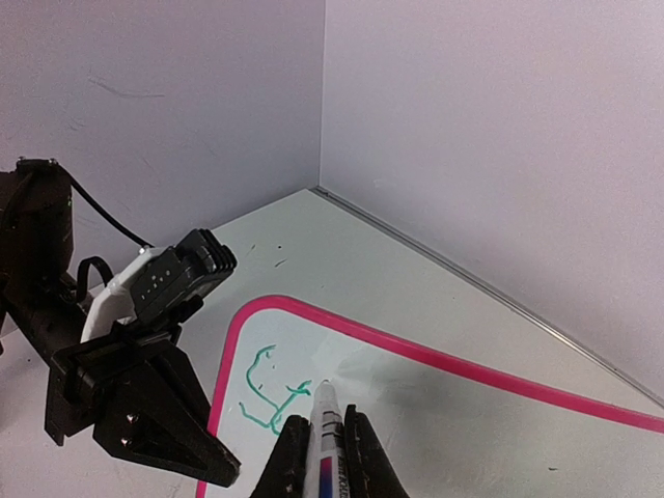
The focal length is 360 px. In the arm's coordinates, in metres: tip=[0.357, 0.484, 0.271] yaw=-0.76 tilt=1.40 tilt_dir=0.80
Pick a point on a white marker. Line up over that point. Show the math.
White marker: pixel (326, 479)
Where the gripper would land: (332, 428)
Gap right in the picture ≈ -0.003 m
Gap up in the picture ≈ -0.023 m
Picture right, in the arm's axes = (cos(yaw), sin(yaw)) = (cos(-0.76), sin(-0.76)) = (0.725, -0.689)
Picture up, in the arm's axes = (-sin(yaw), cos(yaw)) = (0.689, 0.725)
Move = gap right × picture right + gap up × picture up = -0.003 × (0.725, -0.689) + (-0.023) × (0.689, 0.725) = (-0.018, -0.015) m
New position = tip + move = (0.357, 0.484) + (-0.018, -0.015) = (0.339, 0.469) m
Distance to move = √((-0.018)² + (-0.015)²) = 0.023 m
Already lined up (within 0.02 m)? 0.023 ≥ 0.02, so no
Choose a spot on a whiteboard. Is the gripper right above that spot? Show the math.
Whiteboard: pixel (467, 430)
Where the gripper would land: (332, 428)
Gap right in the picture ≈ 0.060 m
Gap up in the picture ≈ 0.015 m
Picture right, in the arm's axes = (cos(yaw), sin(yaw)) = (cos(-0.76), sin(-0.76)) = (0.725, -0.689)
Picture up, in the arm's axes = (-sin(yaw), cos(yaw)) = (0.689, 0.725)
Move = gap right × picture right + gap up × picture up = 0.060 × (0.725, -0.689) + 0.015 × (0.689, 0.725) = (0.054, -0.030) m
New position = tip + move = (0.357, 0.484) + (0.054, -0.030) = (0.411, 0.454) m
Distance to move = √(0.054² + (-0.030)²) = 0.062 m
Lined up (within 0.02 m)? 0.062 ≥ 0.02, so no
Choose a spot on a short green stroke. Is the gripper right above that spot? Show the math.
Short green stroke: pixel (266, 352)
Where the gripper would land: (332, 428)
Gap right in the picture ≈ -0.028 m
Gap up in the picture ≈ 0.057 m
Picture right, in the arm's axes = (cos(yaw), sin(yaw)) = (cos(-0.76), sin(-0.76)) = (0.725, -0.689)
Picture up, in the arm's axes = (-sin(yaw), cos(yaw)) = (0.689, 0.725)
Move = gap right × picture right + gap up × picture up = -0.028 × (0.725, -0.689) + 0.057 × (0.689, 0.725) = (0.019, 0.061) m
New position = tip + move = (0.357, 0.484) + (0.019, 0.061) = (0.376, 0.545) m
Distance to move = √(0.019² + 0.061²) = 0.064 m
Lined up (within 0.02 m)? 0.064 ≥ 0.02, so no
